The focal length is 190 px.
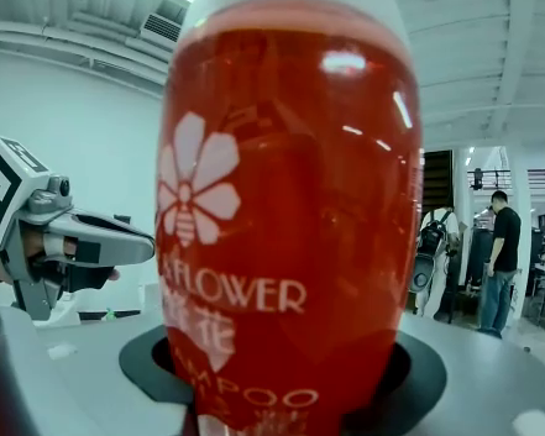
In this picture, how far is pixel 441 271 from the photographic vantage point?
5.236 ft

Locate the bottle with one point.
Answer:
[287,210]

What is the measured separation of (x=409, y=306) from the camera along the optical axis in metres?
2.25

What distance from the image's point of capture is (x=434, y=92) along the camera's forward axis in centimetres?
146.0

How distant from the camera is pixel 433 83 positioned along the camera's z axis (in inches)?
53.09

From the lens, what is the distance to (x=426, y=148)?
235.1 cm

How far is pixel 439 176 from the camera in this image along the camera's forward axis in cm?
281.2
